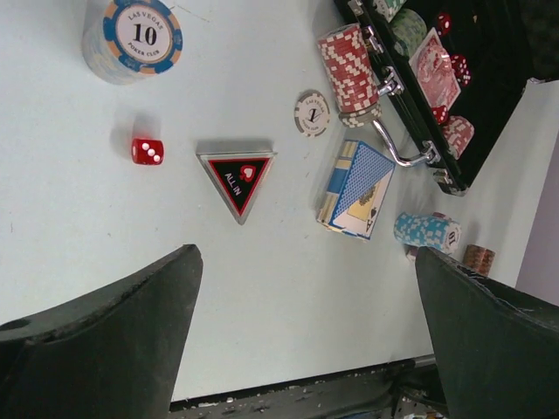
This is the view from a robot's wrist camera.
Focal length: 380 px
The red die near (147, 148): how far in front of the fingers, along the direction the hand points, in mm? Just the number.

112

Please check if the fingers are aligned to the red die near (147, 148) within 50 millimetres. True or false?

False

